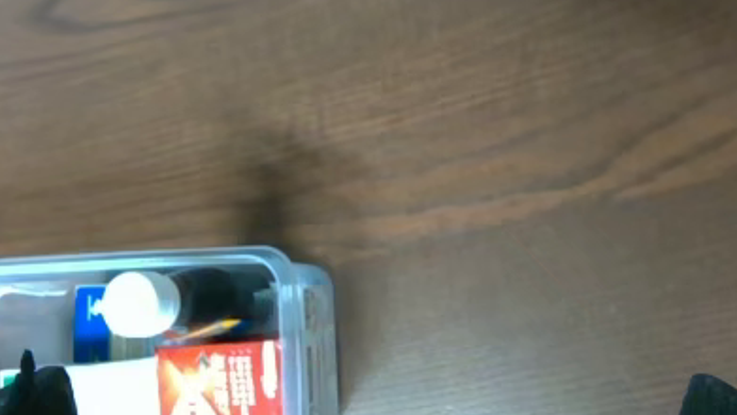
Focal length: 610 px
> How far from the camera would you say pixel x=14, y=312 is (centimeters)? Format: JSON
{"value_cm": 46.8}
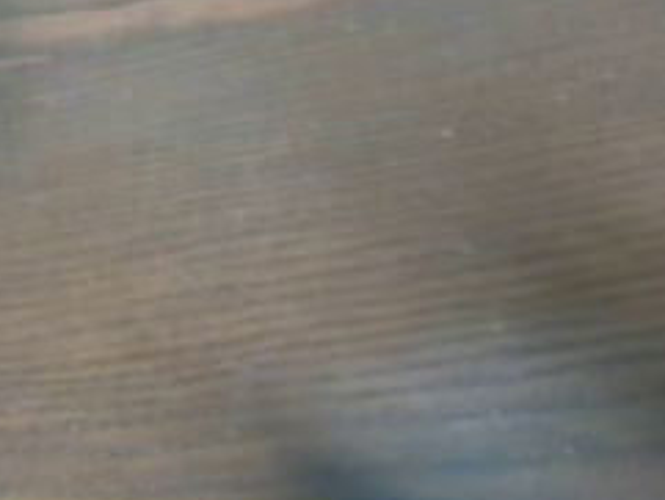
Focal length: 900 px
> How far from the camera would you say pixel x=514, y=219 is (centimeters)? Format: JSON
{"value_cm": 23.2}
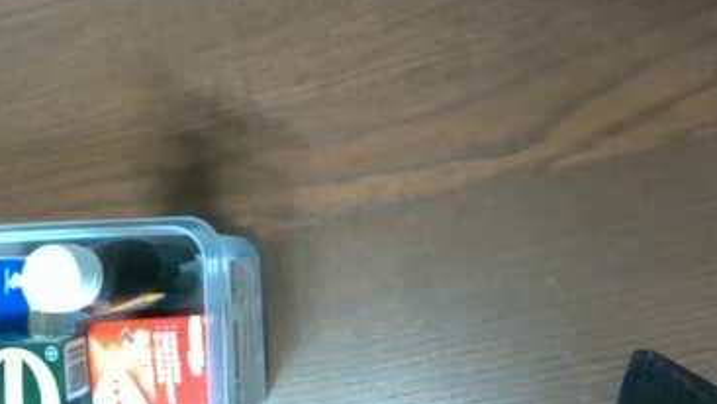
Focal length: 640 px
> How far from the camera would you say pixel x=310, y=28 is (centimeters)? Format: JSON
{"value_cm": 40.0}
